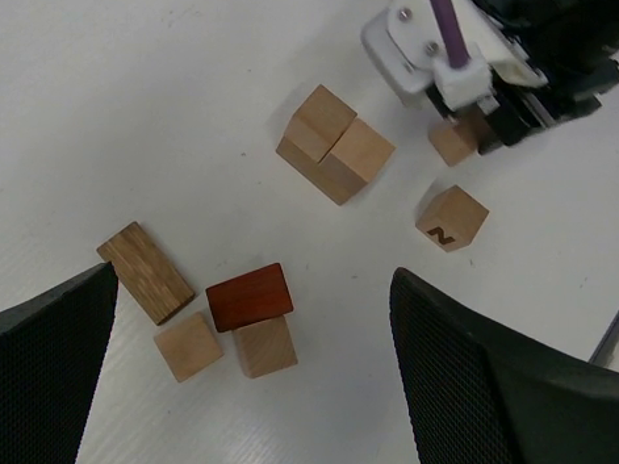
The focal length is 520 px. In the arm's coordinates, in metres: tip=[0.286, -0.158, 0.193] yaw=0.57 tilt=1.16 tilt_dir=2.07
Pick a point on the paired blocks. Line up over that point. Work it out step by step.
Paired blocks: at (334, 142)
Where the gripper would land: (217, 319)
Gap right in the picture ~ 0.063 m
Gap up in the picture ~ 0.101 m
Picture right, in the arm's axes = (cos(yaw), sin(yaw)) = (cos(0.57), sin(0.57)) = (0.842, 0.540)
Picture up, in the arm's axes = (-sin(yaw), cos(yaw)) = (-0.540, 0.842)
Move = gap right * picture right + gap up * picture up = 0.063 * (0.842, 0.540) + 0.101 * (-0.540, 0.842) = (-0.001, 0.119) m
Goal = tip + move = (0.286, -0.158) + (-0.001, 0.119) = (0.285, -0.039) m
Length of the move = sqrt((-0.001)**2 + 0.119**2) = 0.119 m
Lined up to begin with (within 0.02 m)? 0.119 >= 0.02, so no
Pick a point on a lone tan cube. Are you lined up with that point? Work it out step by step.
Lone tan cube: at (452, 217)
Where the gripper would land: (217, 319)
Gap right in the picture ~ 0.151 m
Gap up in the picture ~ 0.068 m
Picture right, in the arm's axes = (cos(yaw), sin(yaw)) = (cos(0.57), sin(0.57)) = (0.842, 0.540)
Picture up, in the arm's axes = (-sin(yaw), cos(yaw)) = (-0.540, 0.842)
Move = gap right * picture right + gap up * picture up = 0.151 * (0.842, 0.540) + 0.068 * (-0.540, 0.842) = (0.090, 0.139) m
Goal = tip + move = (0.286, -0.158) + (0.090, 0.139) = (0.376, -0.019) m
Length of the move = sqrt(0.090**2 + 0.139**2) = 0.166 m
Lined up (within 0.02 m)? 0.166 >= 0.02, so no
